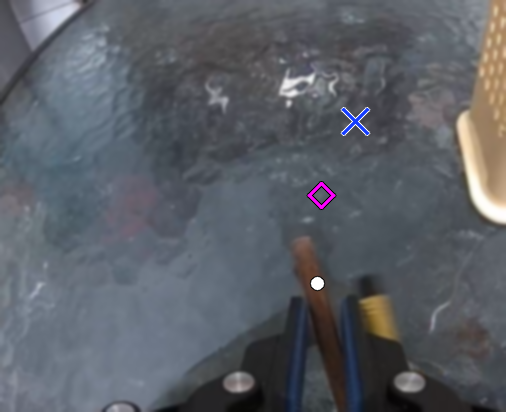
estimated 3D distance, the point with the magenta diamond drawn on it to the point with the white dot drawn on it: 4.0 cm
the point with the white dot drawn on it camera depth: 13.4 cm
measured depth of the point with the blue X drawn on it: 17.8 cm
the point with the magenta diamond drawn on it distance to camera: 15.8 cm
